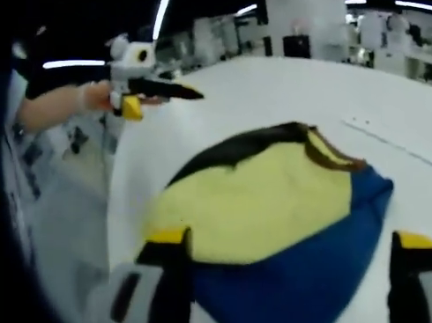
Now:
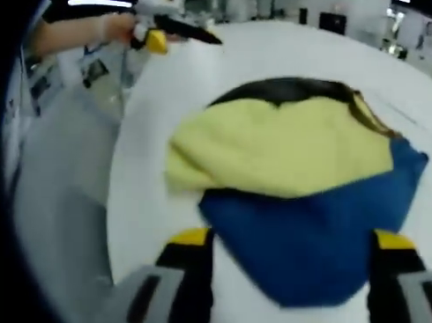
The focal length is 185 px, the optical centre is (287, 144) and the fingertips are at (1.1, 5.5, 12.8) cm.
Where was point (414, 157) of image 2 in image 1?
[377, 191]
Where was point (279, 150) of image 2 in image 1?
[233, 217]
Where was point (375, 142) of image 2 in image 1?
[334, 181]
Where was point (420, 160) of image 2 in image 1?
[383, 192]
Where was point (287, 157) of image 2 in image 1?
[242, 223]
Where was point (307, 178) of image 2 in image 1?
[263, 241]
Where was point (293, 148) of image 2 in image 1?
[247, 211]
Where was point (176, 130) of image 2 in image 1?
[149, 207]
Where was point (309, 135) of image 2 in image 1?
[264, 192]
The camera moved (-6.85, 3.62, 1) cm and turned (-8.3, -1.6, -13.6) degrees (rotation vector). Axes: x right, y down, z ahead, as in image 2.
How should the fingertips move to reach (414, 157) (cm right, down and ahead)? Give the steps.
In image 1: (377, 191)
Lens distortion: too large to triangulate
Estimated depth ≈ 21.6 cm
Right of the camera ≈ 17.9 cm
Down from the camera ≈ 1.8 cm
From the fingertips = (right, down, depth) - fingertips = (17.9, 1.8, 21.6) - (1.1, 5.5, 12.8) = (16.8, -3.7, 8.8) cm
Between the fingers? no
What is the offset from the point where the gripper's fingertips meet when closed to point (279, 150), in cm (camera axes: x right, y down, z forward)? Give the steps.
In image 1: (233, 217)
Lens distortion: too large to triangulate
Estimated depth ≈ 21.7 cm
Right of the camera = (x - centre x) × depth / focal length = (279 - 287) × 21.7 / 185 = -0.9 cm
Down from the camera = (y - centre y) × depth / focal length = (150 - 144) × 21.7 / 185 = 0.7 cm
From the fingertips = (right, down, depth) - fingertips = (-0.9, 0.7, 21.7) - (1.1, 5.5, 12.8) = (-2.0, -4.8, 8.9) cm
Between the fingers? no
